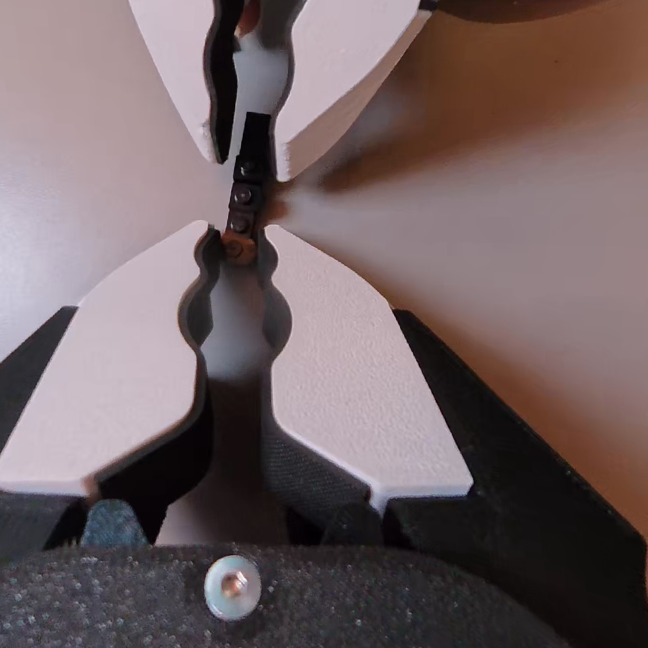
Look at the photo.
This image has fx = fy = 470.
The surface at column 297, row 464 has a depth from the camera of 2.9 in.
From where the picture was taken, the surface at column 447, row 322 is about 5.9 in away.
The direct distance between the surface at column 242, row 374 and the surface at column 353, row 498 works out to 3.1 in.
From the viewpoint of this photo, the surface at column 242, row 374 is 5.6 in away.
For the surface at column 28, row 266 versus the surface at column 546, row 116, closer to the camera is the surface at column 28, row 266.
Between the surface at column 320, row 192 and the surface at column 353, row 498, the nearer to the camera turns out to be the surface at column 353, row 498.
